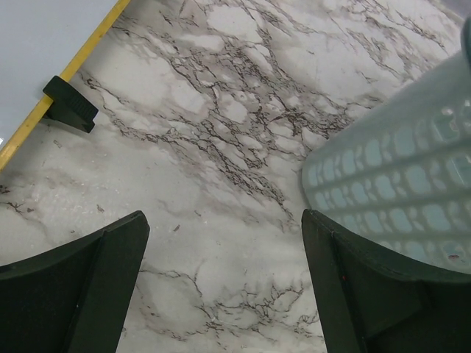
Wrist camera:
Gripper needs to go left or right to reach the whiteboard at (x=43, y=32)?
=> left
Find the depth of the whiteboard. Give it in inches. No need to be exact. Just the number.
=> 7
